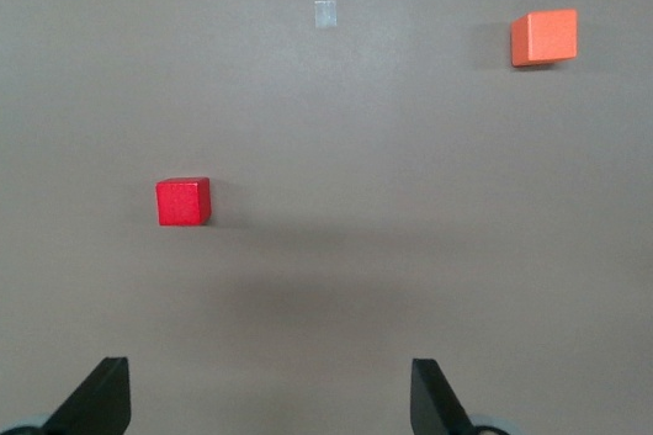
**Question:** Distance between end-effector fingertips and the red block?
**Answer:** About 394 mm.

